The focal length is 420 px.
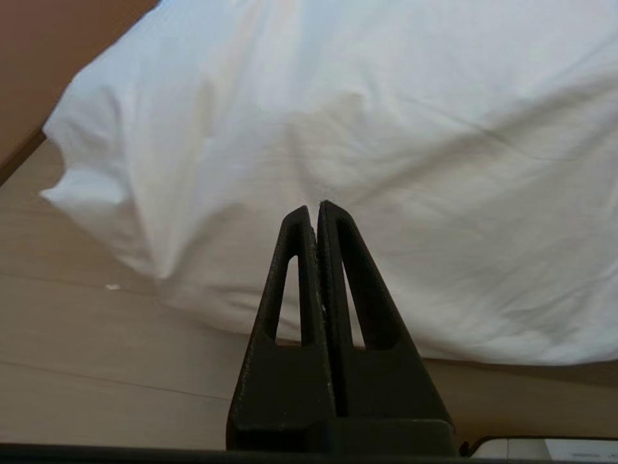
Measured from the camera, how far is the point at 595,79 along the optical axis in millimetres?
337

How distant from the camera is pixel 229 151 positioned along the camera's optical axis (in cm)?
38.6

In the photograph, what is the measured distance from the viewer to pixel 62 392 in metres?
0.741

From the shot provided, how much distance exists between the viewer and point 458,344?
1.434 ft

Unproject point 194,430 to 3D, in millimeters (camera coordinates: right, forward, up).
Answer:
(-198, 711, -344)

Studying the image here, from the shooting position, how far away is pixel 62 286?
35.10 inches

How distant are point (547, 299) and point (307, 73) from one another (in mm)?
311

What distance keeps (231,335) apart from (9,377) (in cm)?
42.8

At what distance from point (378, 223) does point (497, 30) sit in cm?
18.9

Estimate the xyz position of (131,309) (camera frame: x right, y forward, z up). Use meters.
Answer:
(-0.375, 0.858, -0.162)

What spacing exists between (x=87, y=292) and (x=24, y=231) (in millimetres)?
286

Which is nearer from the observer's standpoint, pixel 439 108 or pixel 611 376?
pixel 439 108

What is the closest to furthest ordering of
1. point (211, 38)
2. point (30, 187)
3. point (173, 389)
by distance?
point (211, 38) < point (173, 389) < point (30, 187)

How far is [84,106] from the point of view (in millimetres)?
441

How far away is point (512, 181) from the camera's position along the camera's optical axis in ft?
1.207

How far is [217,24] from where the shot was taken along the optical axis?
417 mm

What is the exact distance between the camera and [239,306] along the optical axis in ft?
1.515

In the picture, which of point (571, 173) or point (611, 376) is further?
point (611, 376)

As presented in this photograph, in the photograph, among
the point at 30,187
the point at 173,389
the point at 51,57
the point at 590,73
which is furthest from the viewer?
the point at 51,57

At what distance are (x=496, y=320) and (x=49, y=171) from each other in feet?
3.944

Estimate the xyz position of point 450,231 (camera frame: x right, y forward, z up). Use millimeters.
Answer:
(127, 390, 0)

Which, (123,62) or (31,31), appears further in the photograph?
(31,31)

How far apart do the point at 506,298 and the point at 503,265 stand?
0.038m
